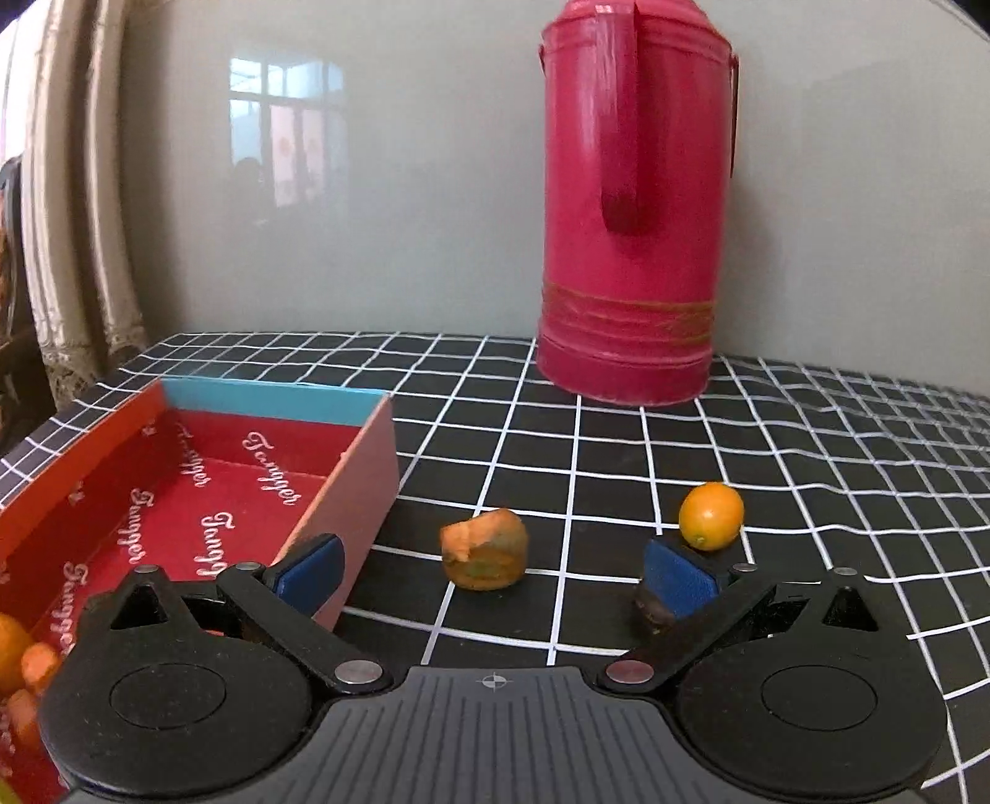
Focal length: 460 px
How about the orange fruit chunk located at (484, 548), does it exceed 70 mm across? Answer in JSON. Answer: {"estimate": false}
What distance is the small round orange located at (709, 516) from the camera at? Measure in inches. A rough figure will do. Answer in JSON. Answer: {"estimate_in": 7}
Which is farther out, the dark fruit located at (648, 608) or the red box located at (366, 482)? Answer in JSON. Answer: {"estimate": "red box"}
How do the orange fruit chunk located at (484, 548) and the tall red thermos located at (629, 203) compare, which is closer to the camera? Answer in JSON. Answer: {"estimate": "orange fruit chunk"}
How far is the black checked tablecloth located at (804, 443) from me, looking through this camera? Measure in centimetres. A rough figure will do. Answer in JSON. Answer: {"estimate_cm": 28}
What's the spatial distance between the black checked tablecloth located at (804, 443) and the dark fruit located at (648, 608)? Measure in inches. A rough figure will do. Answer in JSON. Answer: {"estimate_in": 8}
